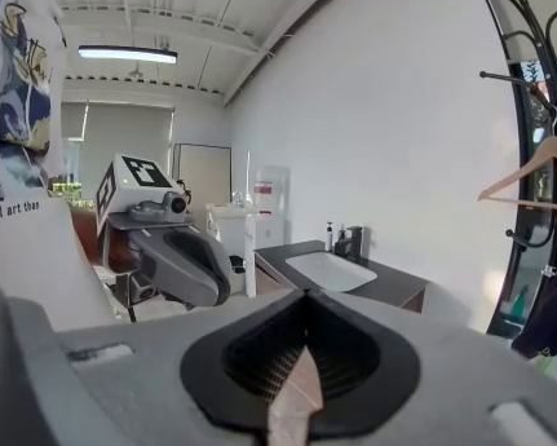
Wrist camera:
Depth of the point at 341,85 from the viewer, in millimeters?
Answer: Approx. 1008 mm.
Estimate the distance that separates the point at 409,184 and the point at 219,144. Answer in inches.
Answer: Approx. 133.9 in.
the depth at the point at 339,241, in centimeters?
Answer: Approx. 107.0 cm.
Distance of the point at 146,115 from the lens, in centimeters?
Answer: Approx. 292.9 cm.
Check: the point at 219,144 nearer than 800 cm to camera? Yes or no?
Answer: Yes.
